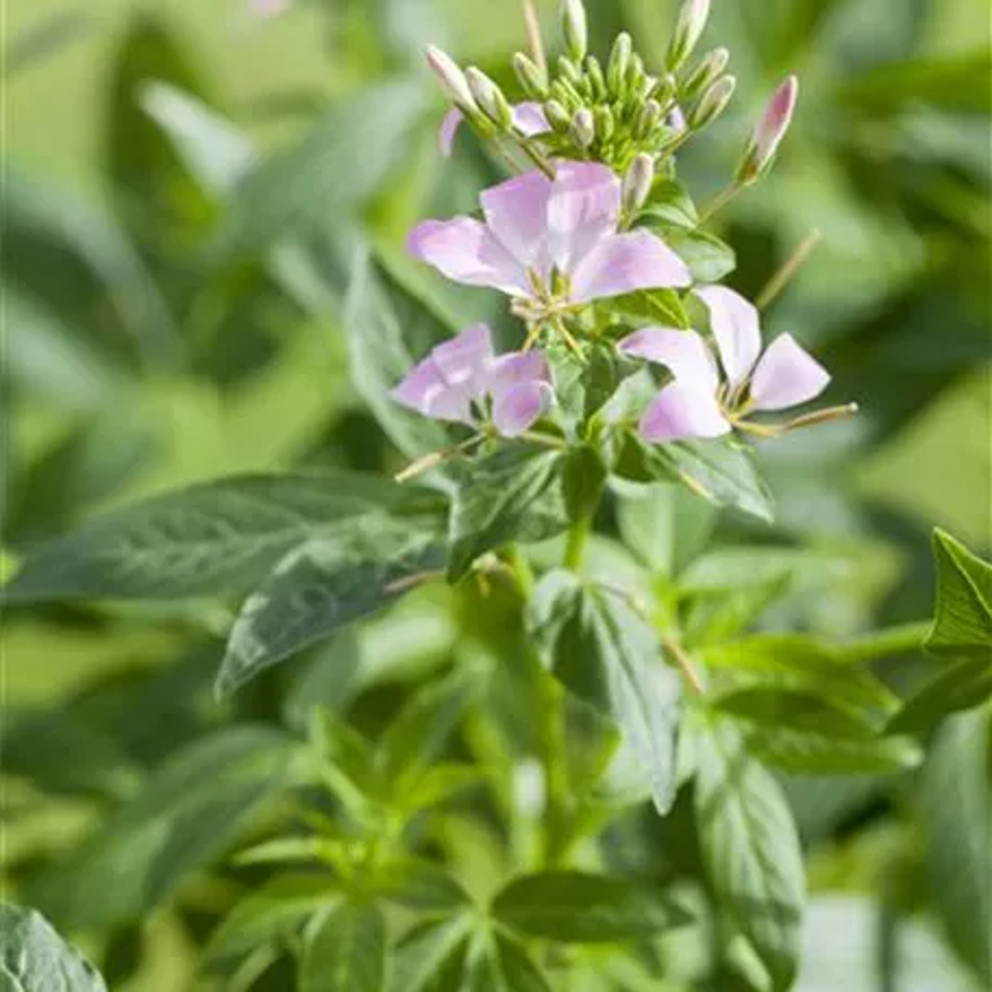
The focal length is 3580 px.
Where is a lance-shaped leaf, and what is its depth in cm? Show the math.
Pixel: (612, 671)
Endpoints: (549, 573), (673, 799)
Span in pixels = sqrt((673 - 549)**2 + (799 - 573)**2) = 258 px
True span ~ 3.8 cm
Depth = focal length * true span / span in pixels = 3580 * 3.8 / 258 = 52.7 cm
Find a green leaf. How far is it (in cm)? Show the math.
Pixel: (166, 829)
Endpoints: (55, 919), (281, 736)
Span in pixels = sqrt((281 - 55)**2 + (919 - 736)**2) = 291 px
True span ~ 4.9 cm
Depth = focal length * true span / span in pixels = 3580 * 4.9 / 291 = 60.3 cm
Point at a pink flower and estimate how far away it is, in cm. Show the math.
Pixel: (551, 242)
Endpoints: (412, 236), (684, 264)
Span in pixels = sqrt((684 - 412)**2 + (264 - 236)**2) = 273 px
True span ~ 3.7 cm
Depth = focal length * true span / span in pixels = 3580 * 3.7 / 273 = 48.5 cm
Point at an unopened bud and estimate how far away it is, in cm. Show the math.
Pixel: (769, 131)
Endpoints: (745, 181), (795, 77)
Span in pixels = sqrt((795 - 745)**2 + (181 - 77)**2) = 115 px
True span ~ 1.6 cm
Depth = focal length * true span / span in pixels = 3580 * 1.6 / 115 = 49.8 cm
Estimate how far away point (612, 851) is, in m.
0.68
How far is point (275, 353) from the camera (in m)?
0.81
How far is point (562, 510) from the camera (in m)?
0.51
